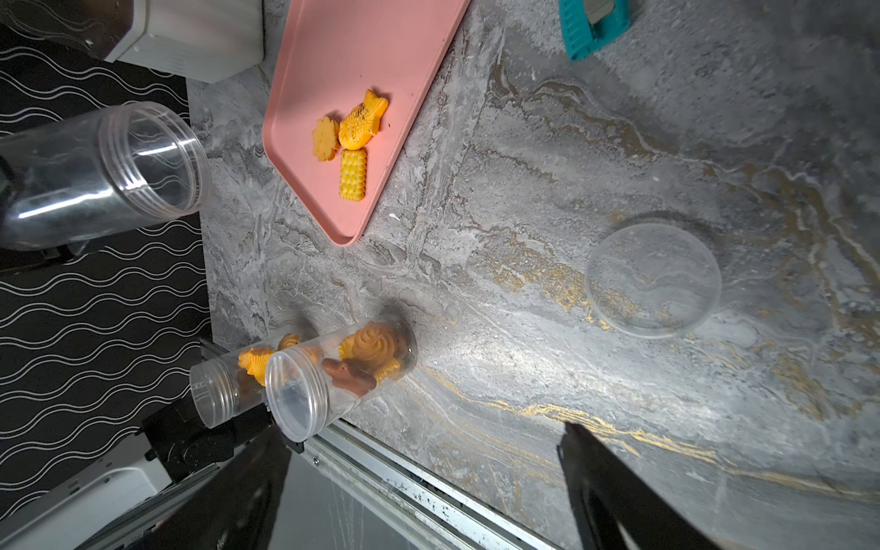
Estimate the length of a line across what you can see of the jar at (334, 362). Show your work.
Physical span ≈ 6.1 cm
Opposite edges: (318, 336), (359, 403)
Apparent span = sqrt((359 - 318)^2 + (403 - 336)^2) = 79 px
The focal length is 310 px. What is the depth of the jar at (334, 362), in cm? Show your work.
Depth = focal length * physical span / apparent span = 310 * 6.1 / 79 = 23.9 cm
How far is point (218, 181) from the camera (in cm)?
53.7
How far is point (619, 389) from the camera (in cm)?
20.3
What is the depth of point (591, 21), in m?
0.178
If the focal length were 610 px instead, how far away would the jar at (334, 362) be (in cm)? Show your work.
Depth = focal length * physical span / apparent span = 610 * 6.1 / 79 = 47.1 cm
